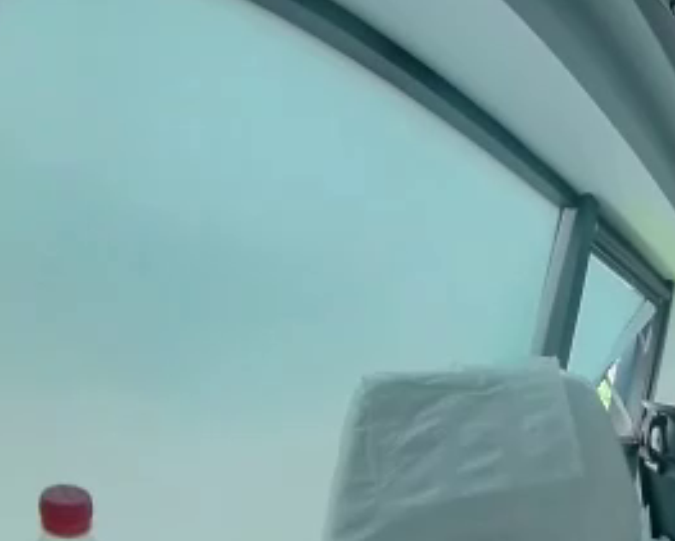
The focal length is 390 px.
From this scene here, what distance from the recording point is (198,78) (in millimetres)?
779

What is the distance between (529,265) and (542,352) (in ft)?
0.97

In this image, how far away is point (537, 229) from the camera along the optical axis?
3.876 feet

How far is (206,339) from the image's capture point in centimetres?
75.8

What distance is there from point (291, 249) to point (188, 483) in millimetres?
501

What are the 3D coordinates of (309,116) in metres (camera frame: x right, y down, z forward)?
(-0.070, -0.329, 0.871)

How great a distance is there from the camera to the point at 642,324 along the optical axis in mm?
1528

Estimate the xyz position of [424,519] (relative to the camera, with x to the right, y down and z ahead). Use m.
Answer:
(0.014, 0.047, 0.063)

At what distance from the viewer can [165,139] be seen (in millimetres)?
751

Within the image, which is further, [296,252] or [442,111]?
[442,111]

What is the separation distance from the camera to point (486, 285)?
42.04 inches

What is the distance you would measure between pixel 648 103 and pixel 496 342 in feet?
2.95

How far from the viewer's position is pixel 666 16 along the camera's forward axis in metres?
0.66

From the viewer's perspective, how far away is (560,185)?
1133mm

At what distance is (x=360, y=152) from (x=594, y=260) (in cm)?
106.5

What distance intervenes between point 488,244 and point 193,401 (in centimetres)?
85.2

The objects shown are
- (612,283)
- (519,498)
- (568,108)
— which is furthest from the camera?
(612,283)

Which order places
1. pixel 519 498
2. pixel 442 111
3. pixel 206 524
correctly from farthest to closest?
1. pixel 442 111
2. pixel 206 524
3. pixel 519 498

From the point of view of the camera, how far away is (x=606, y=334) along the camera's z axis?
60.48 inches

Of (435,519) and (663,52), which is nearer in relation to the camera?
(435,519)

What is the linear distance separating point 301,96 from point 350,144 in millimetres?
148

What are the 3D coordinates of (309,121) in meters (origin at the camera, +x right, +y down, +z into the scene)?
(-0.070, -0.318, 0.871)

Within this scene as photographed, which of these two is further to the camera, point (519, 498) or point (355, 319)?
point (355, 319)
